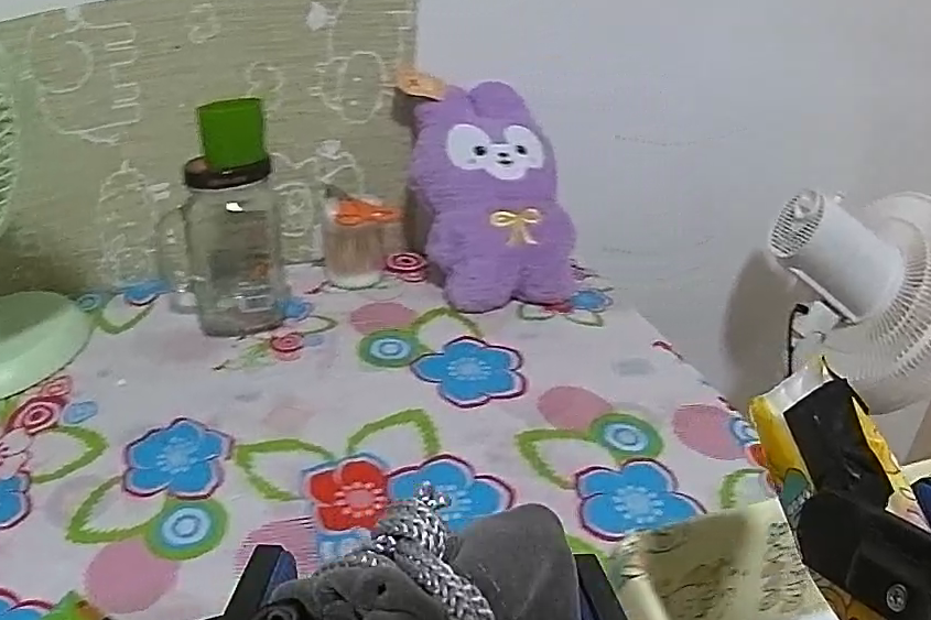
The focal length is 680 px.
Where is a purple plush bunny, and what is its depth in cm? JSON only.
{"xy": [497, 199], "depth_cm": 56.6}
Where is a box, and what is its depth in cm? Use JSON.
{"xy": [723, 579], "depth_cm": 25.1}
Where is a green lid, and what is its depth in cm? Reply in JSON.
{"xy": [231, 134], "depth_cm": 47.0}
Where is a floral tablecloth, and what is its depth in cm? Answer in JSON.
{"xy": [194, 458], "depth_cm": 42.0}
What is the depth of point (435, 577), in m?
0.083
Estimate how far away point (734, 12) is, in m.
0.633
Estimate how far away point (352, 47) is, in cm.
57.8
